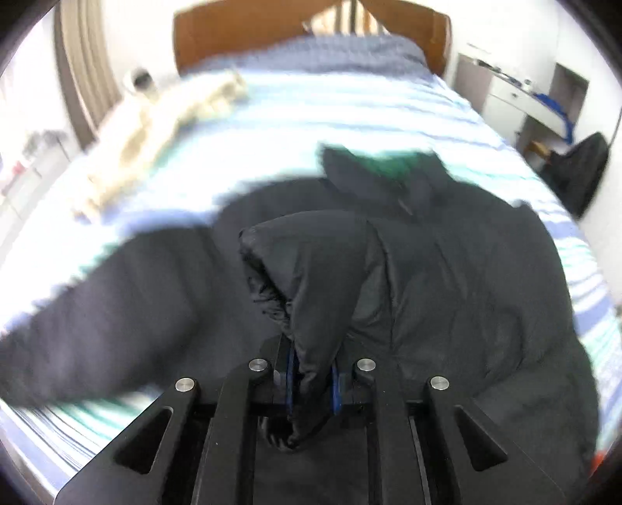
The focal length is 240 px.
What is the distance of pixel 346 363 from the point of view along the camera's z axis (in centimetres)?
7.7

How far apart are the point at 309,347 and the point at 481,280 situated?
20.9 centimetres

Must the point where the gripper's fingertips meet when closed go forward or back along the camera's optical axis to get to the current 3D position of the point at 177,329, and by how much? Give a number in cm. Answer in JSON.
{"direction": "forward", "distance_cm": 4.2}

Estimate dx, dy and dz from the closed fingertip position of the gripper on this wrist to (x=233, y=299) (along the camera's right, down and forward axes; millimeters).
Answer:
(-62, 0, 58)

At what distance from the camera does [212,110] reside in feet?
1.75

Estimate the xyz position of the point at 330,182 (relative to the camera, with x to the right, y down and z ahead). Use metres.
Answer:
(0.027, -0.093, 0.288)

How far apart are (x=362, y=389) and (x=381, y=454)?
0.03 m

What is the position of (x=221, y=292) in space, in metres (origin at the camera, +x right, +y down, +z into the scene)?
(-0.074, 0.030, 0.192)

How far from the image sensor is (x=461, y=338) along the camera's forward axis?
16.2 centimetres

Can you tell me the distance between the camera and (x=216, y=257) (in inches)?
8.41

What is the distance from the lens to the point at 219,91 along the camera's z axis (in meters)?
0.56

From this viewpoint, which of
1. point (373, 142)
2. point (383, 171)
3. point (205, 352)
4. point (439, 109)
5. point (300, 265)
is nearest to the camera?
point (300, 265)

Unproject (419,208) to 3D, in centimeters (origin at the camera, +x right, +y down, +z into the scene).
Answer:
(13.4, -5.9, 26.6)

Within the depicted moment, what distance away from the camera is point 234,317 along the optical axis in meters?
0.18

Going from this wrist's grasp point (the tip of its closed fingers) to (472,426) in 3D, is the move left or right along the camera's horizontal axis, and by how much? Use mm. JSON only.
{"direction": "right", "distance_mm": 46}

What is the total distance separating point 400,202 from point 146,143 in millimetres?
510

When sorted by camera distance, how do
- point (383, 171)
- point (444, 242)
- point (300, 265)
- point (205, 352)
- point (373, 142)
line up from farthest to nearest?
1. point (373, 142)
2. point (383, 171)
3. point (444, 242)
4. point (205, 352)
5. point (300, 265)

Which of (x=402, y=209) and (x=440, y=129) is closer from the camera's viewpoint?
(x=402, y=209)

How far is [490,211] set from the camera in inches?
10.56

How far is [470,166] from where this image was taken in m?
0.40

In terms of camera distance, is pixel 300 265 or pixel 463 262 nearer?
pixel 300 265

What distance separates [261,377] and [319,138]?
45.9 centimetres

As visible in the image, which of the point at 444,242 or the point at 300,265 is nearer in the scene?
the point at 300,265

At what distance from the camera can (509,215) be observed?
10.37 inches

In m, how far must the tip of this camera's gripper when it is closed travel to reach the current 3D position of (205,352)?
0.10

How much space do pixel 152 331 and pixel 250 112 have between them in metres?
0.60

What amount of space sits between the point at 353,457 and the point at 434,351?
0.10m
